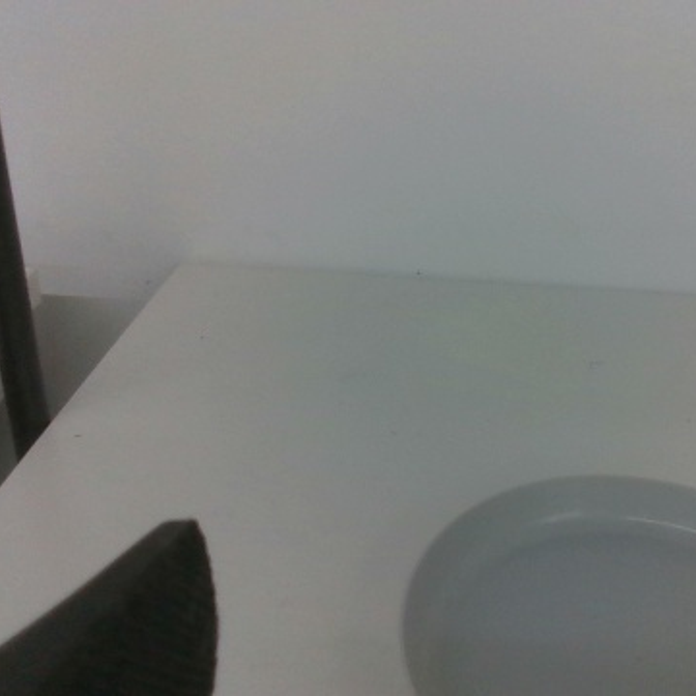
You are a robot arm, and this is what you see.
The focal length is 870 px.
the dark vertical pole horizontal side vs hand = left
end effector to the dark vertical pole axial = 29 cm
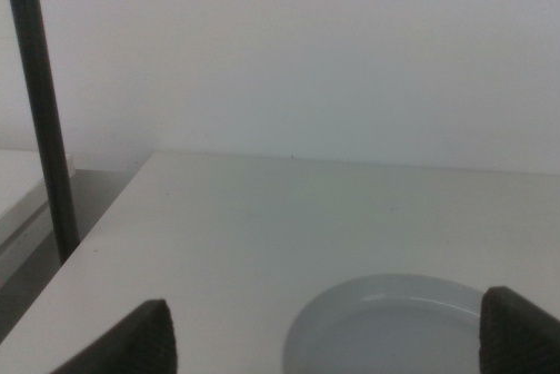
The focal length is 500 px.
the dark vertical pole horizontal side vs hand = left
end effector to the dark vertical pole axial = 29 cm
